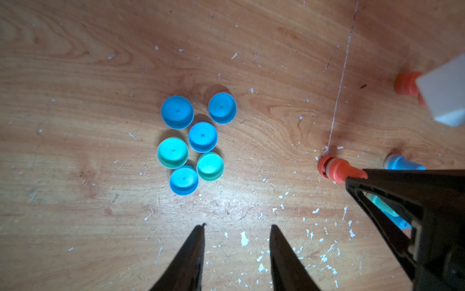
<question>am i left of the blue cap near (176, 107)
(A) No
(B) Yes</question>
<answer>A</answer>
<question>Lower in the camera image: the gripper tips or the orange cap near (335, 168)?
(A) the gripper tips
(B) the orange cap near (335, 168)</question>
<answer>A</answer>
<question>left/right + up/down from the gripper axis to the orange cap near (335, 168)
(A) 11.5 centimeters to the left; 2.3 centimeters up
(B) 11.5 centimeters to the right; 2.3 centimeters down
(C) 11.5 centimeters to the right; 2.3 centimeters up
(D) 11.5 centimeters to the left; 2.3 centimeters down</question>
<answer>B</answer>
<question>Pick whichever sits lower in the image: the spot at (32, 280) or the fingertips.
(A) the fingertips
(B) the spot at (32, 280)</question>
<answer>B</answer>
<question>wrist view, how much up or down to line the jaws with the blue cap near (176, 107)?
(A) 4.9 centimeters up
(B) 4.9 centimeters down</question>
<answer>A</answer>
